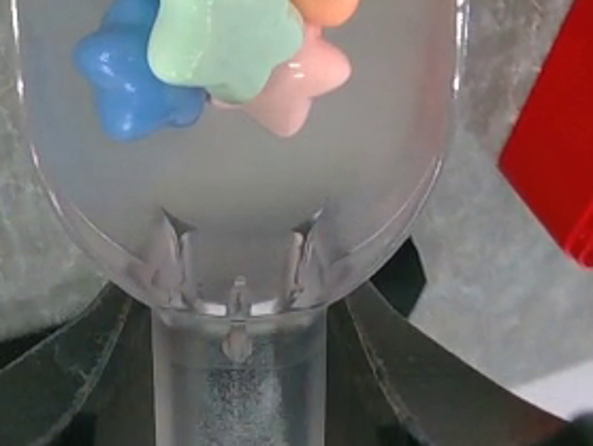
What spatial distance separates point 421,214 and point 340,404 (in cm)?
31.2

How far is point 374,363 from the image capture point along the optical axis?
0.092m

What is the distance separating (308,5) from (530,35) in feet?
0.814

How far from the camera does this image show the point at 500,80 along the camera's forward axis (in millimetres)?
341

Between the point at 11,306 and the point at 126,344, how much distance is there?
238 millimetres

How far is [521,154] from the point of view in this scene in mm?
375

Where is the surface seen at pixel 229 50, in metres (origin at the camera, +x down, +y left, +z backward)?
(-0.020, 0.008, -0.096)

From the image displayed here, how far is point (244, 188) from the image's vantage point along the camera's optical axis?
107 mm

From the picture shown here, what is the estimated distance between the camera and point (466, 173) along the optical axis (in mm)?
388

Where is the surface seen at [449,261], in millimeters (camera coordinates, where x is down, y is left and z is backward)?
(20, -81, -452)

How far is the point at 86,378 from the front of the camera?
8.7cm

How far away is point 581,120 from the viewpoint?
33.5cm

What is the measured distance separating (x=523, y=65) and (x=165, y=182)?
26.4 centimetres

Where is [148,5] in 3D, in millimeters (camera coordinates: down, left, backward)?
(-26, 18, -98)

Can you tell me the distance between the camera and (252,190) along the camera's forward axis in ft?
0.353

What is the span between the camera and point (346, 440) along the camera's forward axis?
8.8 centimetres

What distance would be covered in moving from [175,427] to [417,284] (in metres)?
0.283
